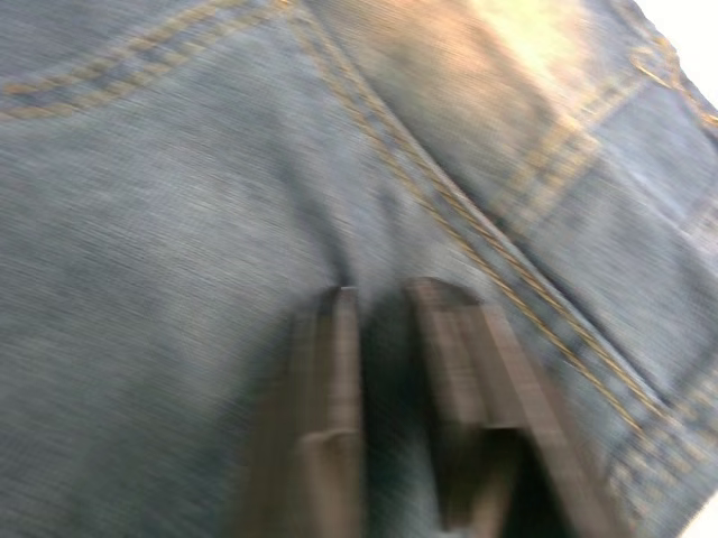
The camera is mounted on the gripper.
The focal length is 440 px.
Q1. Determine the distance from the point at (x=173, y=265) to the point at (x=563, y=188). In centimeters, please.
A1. About 9.1 cm, straight-line.

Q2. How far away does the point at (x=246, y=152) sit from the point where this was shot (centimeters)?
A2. I'd estimate 9.6 cm.

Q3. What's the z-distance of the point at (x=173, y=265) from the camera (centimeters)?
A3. 8.3 cm.

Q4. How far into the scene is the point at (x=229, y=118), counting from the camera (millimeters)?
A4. It's about 97 mm away.

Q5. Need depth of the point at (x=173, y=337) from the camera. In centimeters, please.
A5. Approximately 8.0 cm.

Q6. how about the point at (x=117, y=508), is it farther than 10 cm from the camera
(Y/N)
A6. N

